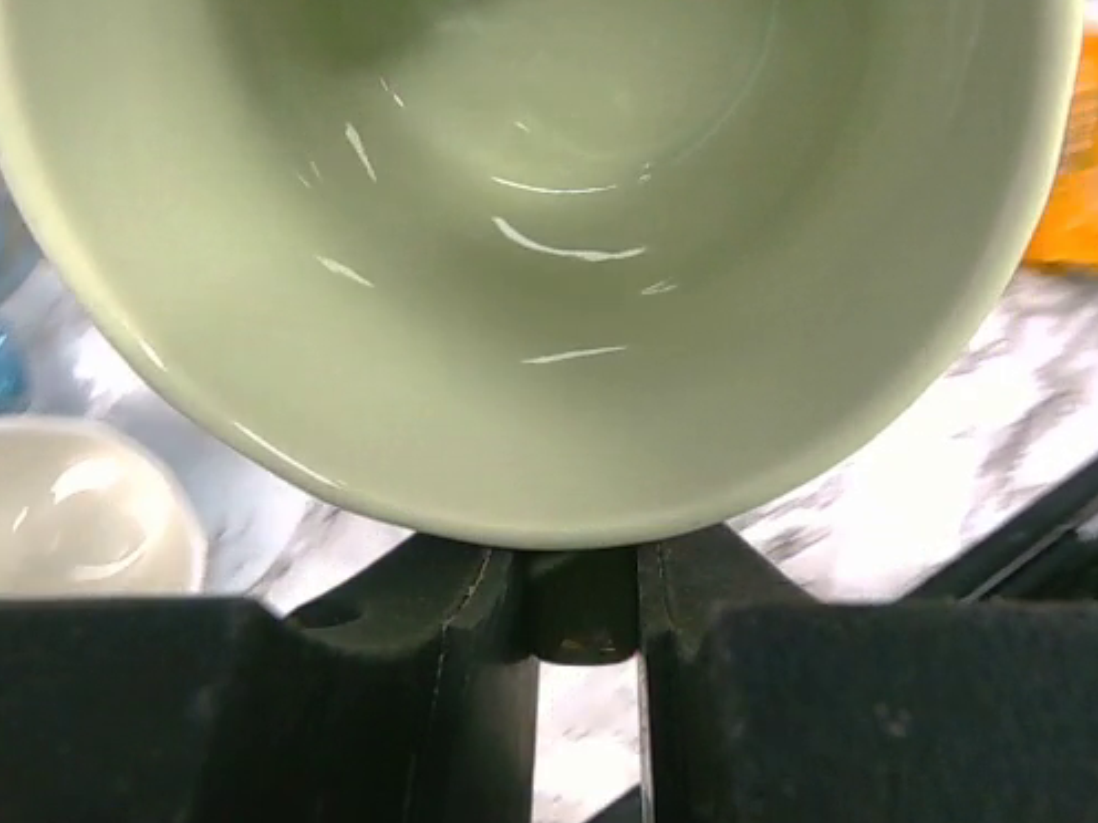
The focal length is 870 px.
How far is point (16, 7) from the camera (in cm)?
7.1
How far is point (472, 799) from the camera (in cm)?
6.9
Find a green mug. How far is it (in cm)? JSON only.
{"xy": [543, 164], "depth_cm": 14.5}
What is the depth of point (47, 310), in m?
0.32
